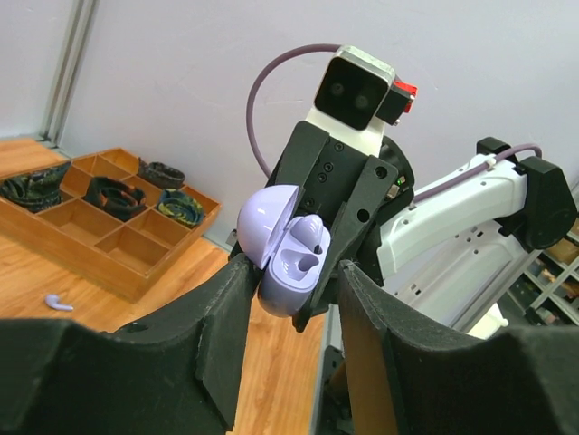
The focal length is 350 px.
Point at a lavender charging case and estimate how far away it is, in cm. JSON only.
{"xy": [284, 246], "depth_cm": 14.3}
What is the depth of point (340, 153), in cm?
23.0
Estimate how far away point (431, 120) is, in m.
0.692
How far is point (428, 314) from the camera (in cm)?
44.4
